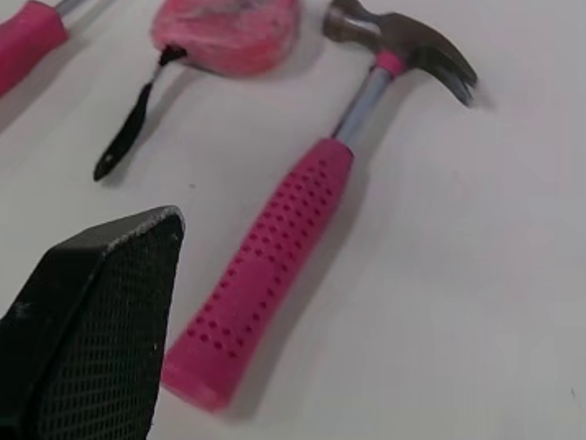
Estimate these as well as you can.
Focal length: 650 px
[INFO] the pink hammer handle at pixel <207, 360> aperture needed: 20 mm
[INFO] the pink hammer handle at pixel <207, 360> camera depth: 178 mm
